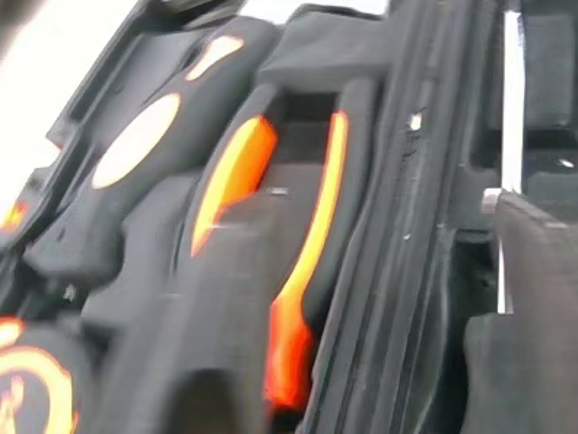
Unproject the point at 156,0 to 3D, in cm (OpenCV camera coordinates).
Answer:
(-5.6, -9.3, 24.5)

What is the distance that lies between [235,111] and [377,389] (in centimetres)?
10.7

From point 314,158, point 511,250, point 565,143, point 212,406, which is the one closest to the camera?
point 212,406

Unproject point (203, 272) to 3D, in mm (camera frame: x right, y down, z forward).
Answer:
(-12, 8, 83)

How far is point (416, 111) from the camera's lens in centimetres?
15.4

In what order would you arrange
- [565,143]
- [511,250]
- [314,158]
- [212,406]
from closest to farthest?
1. [212,406]
2. [511,250]
3. [565,143]
4. [314,158]

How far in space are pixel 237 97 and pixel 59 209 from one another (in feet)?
0.230

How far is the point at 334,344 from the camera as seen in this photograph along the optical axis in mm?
128

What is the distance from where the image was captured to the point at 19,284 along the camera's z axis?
0.613 ft

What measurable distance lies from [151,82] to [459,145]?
0.126m

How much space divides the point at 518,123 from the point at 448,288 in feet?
0.175

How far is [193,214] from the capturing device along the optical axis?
0.168 metres

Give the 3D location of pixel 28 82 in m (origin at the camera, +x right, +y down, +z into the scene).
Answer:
(-0.140, -0.073, 0.317)

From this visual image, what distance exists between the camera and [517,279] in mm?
106

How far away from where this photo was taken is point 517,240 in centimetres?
10.6

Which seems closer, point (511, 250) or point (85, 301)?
point (511, 250)

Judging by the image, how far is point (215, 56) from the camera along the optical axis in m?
0.204

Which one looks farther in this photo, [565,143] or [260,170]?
[260,170]

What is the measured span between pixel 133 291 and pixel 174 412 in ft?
0.321

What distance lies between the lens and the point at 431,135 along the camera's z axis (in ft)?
0.484

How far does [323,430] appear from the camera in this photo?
121 millimetres

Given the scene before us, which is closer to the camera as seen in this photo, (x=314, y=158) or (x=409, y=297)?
(x=409, y=297)
